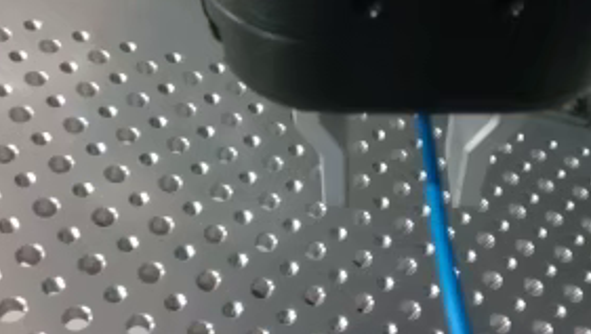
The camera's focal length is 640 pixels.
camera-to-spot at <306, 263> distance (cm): 25.3
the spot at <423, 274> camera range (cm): 26.3
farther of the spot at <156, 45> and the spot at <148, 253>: spot at <156, 45>
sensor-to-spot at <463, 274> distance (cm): 26.8
